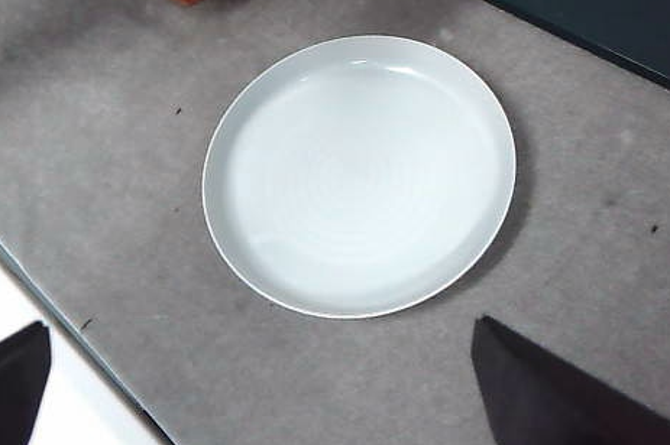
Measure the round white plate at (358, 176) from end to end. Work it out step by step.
Real size ~ 18.4 cm
Edge pixels: (203, 176), (514, 176)
Size in the image = 514 - 203 = 311 px
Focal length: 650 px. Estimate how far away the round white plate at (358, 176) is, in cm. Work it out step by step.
Distance from the camera = focal length * real size / size in the image = 650 * 18.4 / 311 = 38.5 cm
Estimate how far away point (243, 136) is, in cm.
43.0
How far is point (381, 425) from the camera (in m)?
0.339
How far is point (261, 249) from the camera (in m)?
0.395
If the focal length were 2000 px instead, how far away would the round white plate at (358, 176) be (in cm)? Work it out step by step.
Distance from the camera = focal length * real size / size in the image = 2000 * 18.4 / 311 = 118.3 cm
